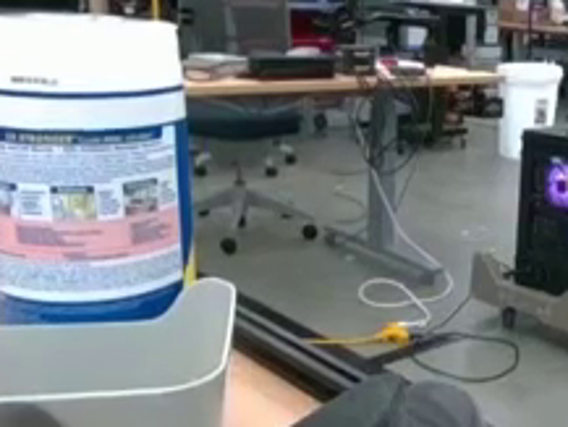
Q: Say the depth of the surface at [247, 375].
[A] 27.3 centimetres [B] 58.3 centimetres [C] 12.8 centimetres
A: [B] 58.3 centimetres
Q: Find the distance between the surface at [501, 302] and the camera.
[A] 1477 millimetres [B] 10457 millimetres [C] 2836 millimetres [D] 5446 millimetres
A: [C] 2836 millimetres
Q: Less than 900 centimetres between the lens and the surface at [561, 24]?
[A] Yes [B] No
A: [A] Yes
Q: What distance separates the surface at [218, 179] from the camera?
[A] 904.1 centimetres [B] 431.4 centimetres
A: [B] 431.4 centimetres
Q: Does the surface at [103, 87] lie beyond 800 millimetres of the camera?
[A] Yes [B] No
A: [B] No
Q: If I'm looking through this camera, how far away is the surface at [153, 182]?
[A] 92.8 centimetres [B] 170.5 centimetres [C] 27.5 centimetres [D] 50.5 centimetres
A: [D] 50.5 centimetres
